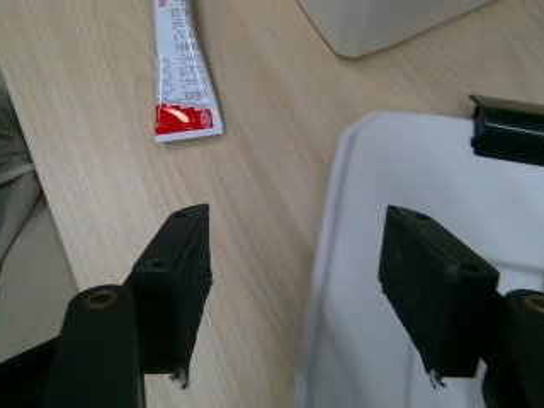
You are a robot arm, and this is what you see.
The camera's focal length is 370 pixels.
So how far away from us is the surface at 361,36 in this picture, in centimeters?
Roughly 18 centimeters.
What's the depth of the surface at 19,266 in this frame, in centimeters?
It's roughly 25 centimeters from the lens.
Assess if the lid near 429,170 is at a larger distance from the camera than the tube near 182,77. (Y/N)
N
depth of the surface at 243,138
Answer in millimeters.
The surface at 243,138 sits about 191 millimeters away.
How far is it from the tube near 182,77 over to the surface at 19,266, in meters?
About 0.18 meters apart.
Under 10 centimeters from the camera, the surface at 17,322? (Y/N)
N
